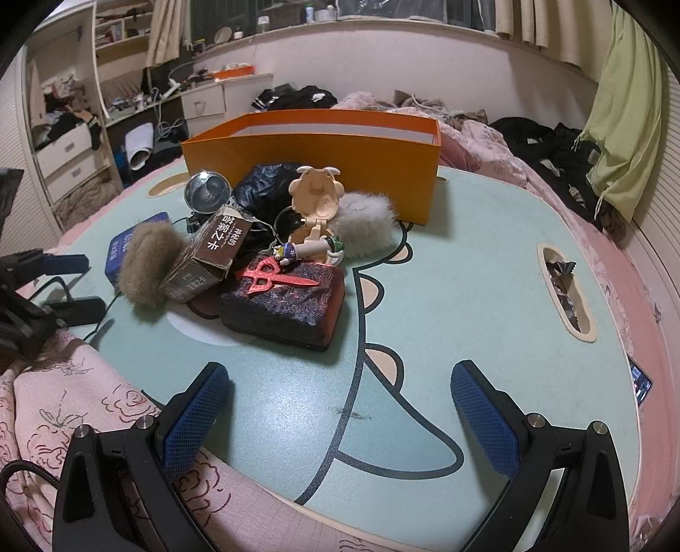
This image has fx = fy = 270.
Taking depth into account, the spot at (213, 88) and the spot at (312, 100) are 54.8 cm apart.
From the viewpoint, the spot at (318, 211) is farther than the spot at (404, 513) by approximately 8.6 cm.
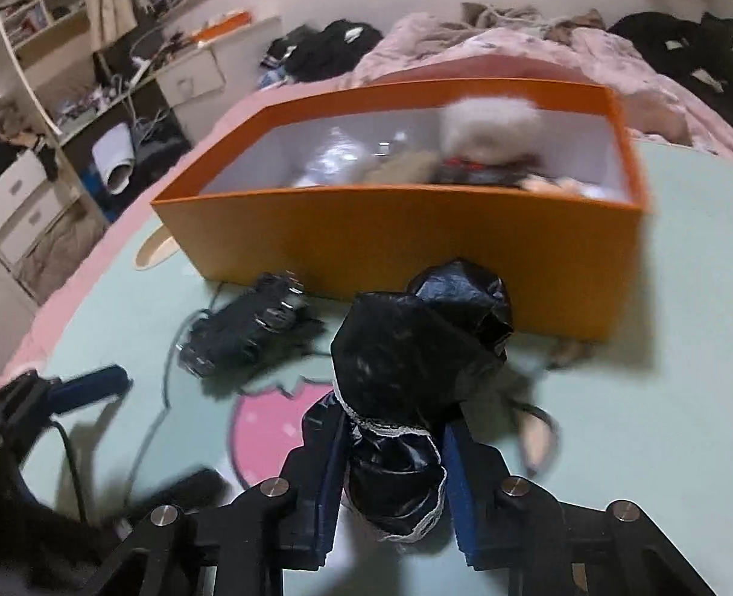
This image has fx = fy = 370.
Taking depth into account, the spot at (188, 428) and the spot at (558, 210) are 17.5 cm apart.
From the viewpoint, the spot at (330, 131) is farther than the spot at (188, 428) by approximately 8.5 cm.
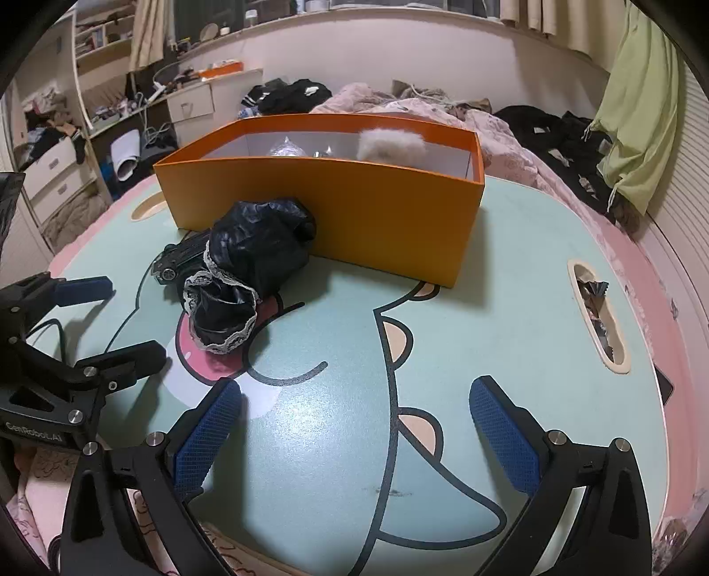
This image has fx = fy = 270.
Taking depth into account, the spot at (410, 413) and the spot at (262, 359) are 7.0 cm apart.
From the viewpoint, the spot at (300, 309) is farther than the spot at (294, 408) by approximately 3.5 cm.
